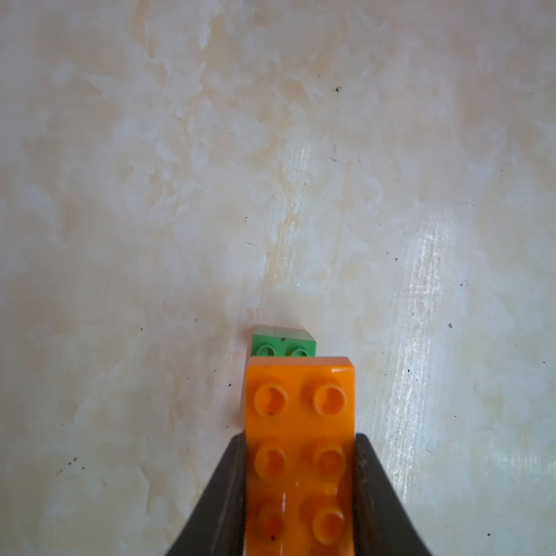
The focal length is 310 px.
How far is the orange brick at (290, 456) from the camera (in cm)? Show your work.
Real size ≈ 2.8 cm
Opposite edges: (247, 456), (353, 457)
Apparent size = √((353 - 247)² + (457 - 456)²) = 106 px
Depth = focal length × real size / apparent size = 310 × 2.8 / 106 = 8.2 cm
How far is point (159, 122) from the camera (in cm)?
20.3
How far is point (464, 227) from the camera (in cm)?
21.2
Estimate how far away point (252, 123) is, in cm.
20.7
